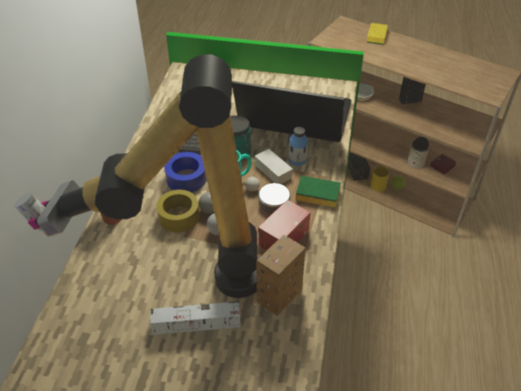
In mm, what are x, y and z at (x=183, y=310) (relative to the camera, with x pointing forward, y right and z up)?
(1290, -168, -252)

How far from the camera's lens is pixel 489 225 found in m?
2.651

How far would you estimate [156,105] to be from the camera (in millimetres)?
1891

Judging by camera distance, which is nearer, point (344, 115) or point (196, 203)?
point (196, 203)

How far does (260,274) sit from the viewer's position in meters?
1.278

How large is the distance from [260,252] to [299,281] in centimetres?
16.1

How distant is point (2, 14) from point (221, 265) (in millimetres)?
702

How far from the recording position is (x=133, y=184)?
1.100 meters

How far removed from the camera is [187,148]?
5.646ft

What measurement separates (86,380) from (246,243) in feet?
1.427

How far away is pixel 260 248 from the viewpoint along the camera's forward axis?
1475mm

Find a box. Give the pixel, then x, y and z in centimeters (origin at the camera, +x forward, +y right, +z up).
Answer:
(194, 318), at (127.7, -14.2, -26.5)

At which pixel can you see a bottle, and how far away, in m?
[298,147], 1.640 m

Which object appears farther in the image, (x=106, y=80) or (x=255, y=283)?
(x=106, y=80)

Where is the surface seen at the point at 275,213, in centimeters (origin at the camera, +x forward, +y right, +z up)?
(146.4, 3.7, -4.5)

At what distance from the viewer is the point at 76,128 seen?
1646 millimetres

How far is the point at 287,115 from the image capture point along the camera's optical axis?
5.605 ft

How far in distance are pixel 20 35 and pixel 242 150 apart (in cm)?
64.2

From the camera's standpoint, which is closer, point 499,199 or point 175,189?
point 175,189
